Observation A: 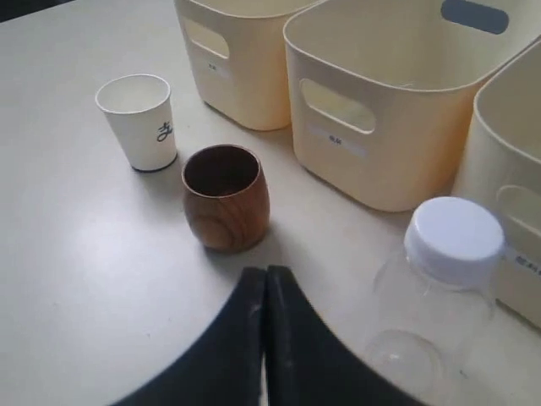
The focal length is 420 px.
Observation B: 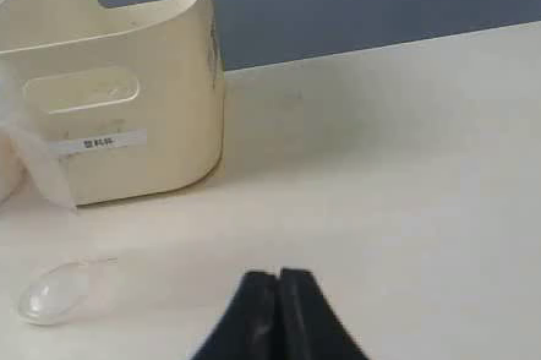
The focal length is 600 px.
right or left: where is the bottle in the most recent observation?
Left
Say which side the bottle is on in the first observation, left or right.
Right
